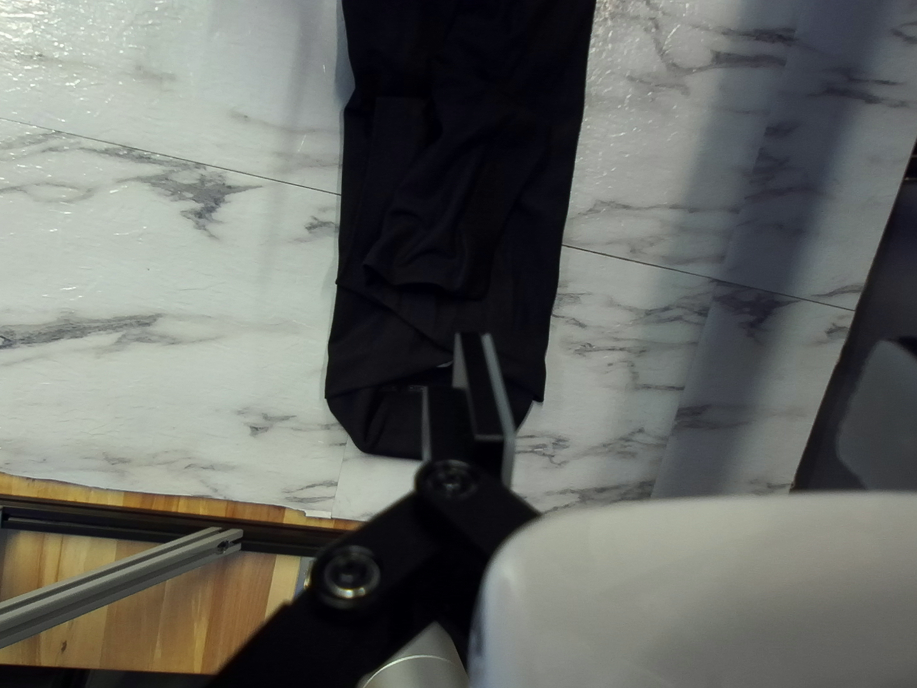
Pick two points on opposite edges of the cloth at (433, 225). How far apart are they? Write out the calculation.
Real size ~ 18.8 cm
Edge pixels: (340, 221), (561, 231)
Size in pixels = sqrt((561 - 340)**2 + (231 - 221)**2) = 221 px
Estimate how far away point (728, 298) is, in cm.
62.1
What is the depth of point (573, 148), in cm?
55.6
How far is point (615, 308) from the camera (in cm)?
60.2
